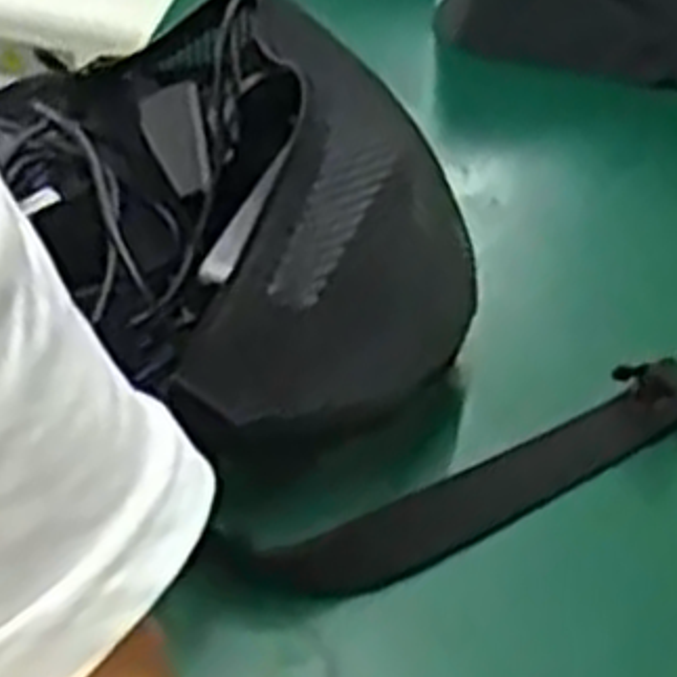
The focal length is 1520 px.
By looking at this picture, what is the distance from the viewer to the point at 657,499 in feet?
1.859

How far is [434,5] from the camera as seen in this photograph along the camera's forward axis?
31.75 inches

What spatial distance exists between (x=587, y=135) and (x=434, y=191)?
0.479 ft

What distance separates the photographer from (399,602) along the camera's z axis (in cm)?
52.5

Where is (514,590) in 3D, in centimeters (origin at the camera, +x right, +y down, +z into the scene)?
(6.2, 8.9, 53.0)

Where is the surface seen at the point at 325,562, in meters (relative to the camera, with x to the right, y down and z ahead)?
(-0.004, 0.081, 0.546)

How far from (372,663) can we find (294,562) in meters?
0.055

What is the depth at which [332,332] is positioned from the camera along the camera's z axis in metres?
0.551

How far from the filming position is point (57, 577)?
363 millimetres

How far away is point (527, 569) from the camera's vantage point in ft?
1.763

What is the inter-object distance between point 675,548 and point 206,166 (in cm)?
24.6

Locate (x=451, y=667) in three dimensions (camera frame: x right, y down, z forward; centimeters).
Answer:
(3.8, 11.0, 50.5)

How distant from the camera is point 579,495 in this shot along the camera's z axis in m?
0.563

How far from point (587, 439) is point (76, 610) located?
24.5 centimetres

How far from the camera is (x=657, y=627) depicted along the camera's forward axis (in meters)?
0.521

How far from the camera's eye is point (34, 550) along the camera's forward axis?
364 millimetres
